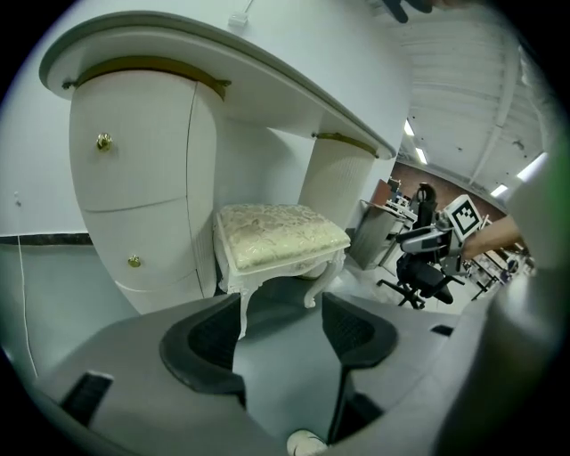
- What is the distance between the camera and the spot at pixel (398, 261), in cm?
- I'd say 109.2 cm.
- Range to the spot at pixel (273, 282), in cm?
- The depth is 71.5 cm.
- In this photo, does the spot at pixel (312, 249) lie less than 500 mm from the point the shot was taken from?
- Yep.
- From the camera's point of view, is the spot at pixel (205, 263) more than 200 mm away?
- Yep.
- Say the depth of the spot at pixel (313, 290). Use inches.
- 21.9 in.
